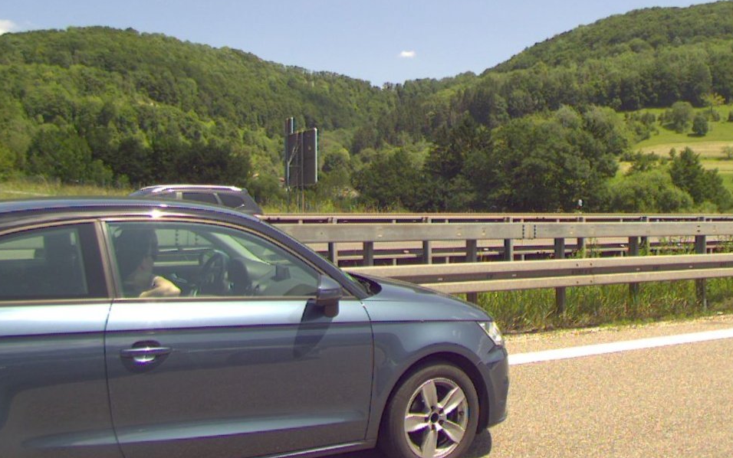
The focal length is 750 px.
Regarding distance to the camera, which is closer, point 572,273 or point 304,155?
point 572,273

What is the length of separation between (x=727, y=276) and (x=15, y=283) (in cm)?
1032

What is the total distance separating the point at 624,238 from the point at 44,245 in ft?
25.3

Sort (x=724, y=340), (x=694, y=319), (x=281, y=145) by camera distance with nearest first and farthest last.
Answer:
(x=724, y=340)
(x=694, y=319)
(x=281, y=145)

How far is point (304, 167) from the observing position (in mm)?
28812

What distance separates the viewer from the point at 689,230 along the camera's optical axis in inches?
416

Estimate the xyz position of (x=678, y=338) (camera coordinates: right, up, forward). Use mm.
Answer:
(3129, -1047, 7610)

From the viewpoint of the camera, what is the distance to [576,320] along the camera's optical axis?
9247mm

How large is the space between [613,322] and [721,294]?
10.1 ft

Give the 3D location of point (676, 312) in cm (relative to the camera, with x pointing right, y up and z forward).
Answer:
(399, -102, 975)

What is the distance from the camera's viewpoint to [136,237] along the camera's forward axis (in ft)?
11.1

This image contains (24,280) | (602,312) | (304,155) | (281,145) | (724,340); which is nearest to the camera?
(24,280)

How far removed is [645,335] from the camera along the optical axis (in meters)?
7.70

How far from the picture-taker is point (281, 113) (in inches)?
1210

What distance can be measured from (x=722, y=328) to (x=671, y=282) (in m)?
2.50

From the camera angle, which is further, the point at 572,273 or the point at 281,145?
the point at 281,145

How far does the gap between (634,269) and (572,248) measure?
900 mm

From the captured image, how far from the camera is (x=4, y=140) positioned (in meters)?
64.0

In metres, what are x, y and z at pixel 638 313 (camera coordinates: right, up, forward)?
(3.45, -1.02, 9.62)

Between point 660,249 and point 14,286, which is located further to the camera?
point 660,249

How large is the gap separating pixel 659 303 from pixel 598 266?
1.54 m

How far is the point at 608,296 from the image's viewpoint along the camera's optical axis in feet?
31.4

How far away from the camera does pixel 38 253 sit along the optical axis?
4158 mm
